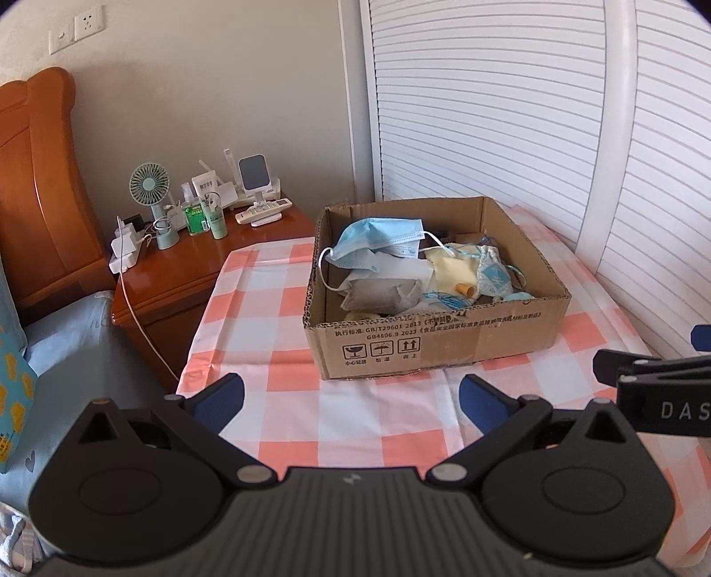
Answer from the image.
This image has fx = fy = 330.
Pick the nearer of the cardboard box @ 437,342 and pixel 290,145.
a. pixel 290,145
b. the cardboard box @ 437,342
b
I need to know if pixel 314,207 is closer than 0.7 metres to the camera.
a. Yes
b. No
b
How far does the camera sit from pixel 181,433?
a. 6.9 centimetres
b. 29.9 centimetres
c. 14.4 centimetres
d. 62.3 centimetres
a
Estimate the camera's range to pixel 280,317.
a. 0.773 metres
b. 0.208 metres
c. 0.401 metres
c
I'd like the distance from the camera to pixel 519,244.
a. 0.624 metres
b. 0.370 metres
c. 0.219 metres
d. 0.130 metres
b
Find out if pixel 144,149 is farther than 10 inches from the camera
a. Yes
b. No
a
